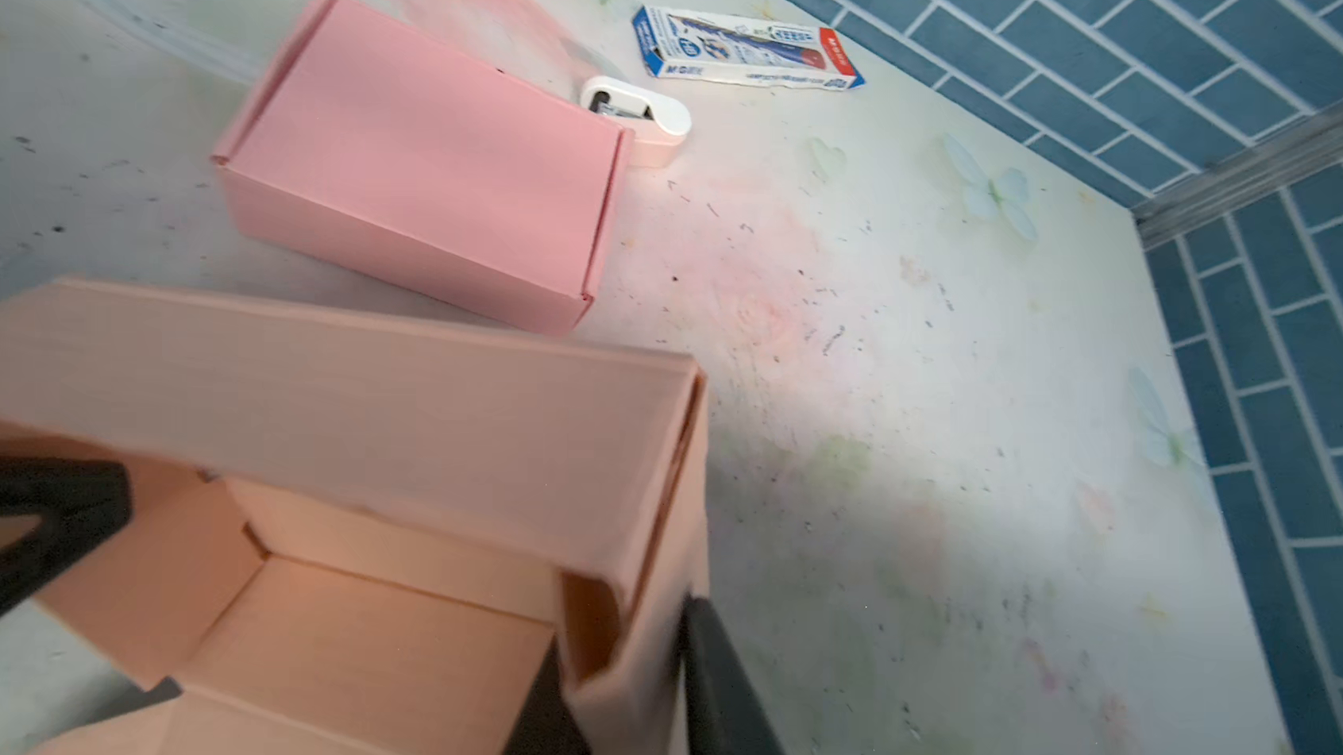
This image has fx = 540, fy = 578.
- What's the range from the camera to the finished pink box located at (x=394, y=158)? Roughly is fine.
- Approximately 23 cm
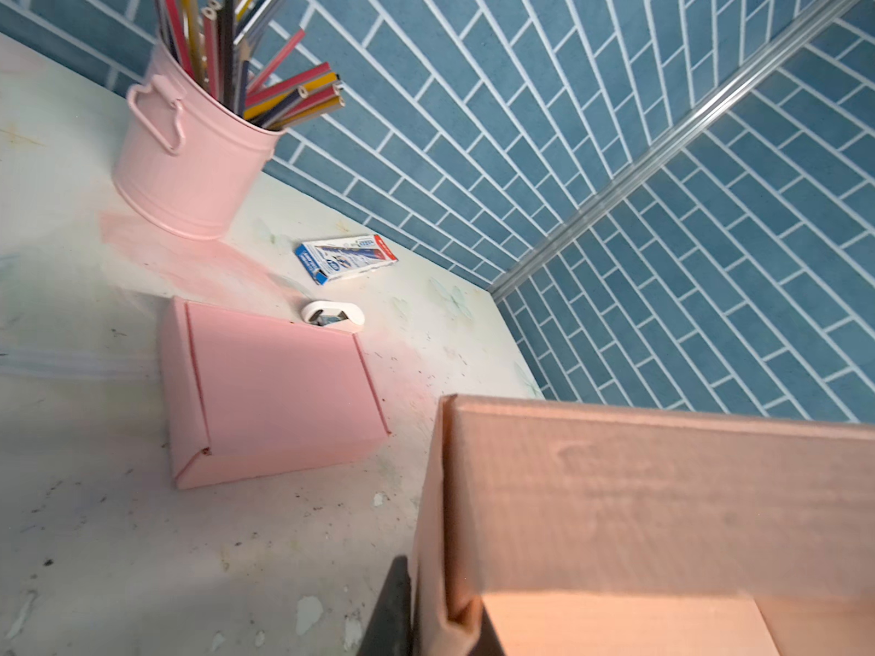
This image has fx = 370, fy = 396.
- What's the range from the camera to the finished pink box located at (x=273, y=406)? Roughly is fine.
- Approximately 25 cm
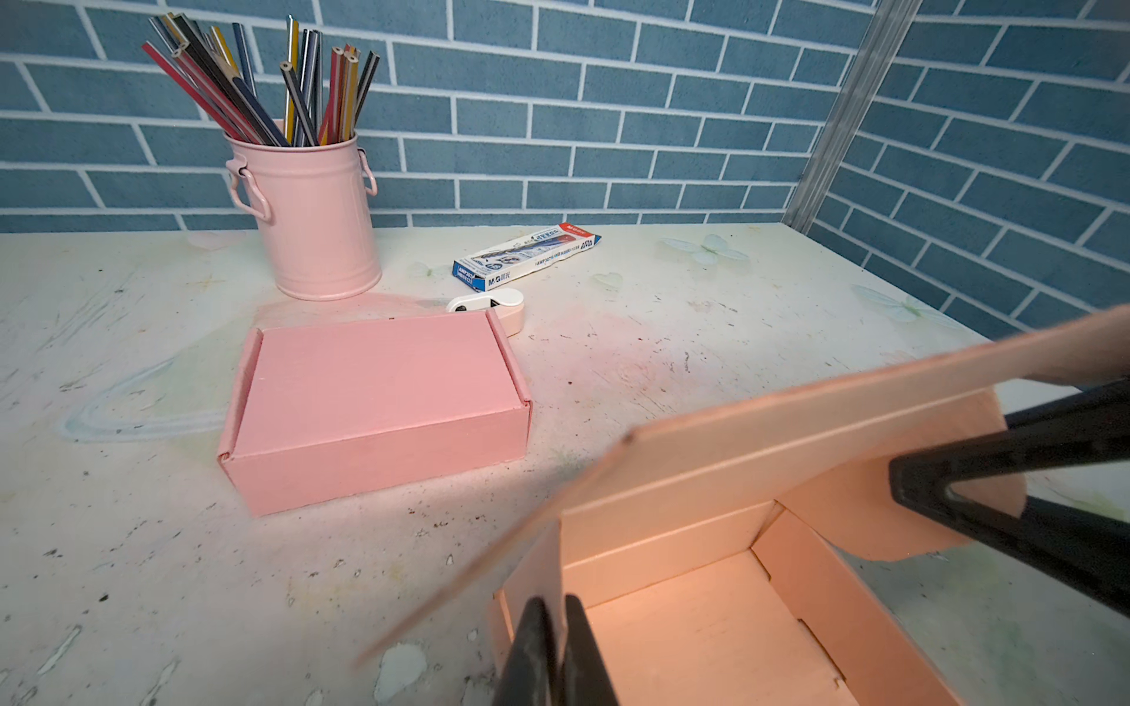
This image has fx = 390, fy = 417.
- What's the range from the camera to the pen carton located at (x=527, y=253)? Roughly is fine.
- Approximately 44 cm
